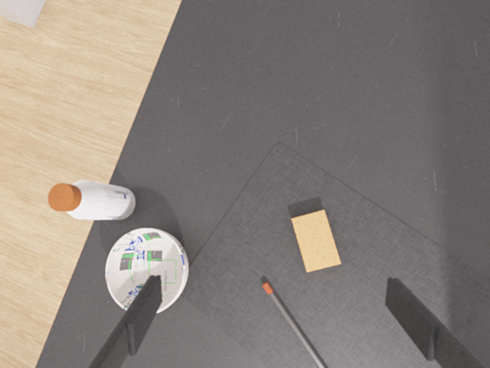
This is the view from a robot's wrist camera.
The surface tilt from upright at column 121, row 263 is 23 degrees.
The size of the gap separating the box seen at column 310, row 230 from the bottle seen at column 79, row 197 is 8.6 inches.
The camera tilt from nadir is 11 degrees.
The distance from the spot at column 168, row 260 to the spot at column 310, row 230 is 7.6 inches.
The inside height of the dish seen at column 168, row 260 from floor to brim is 1.6 inches.
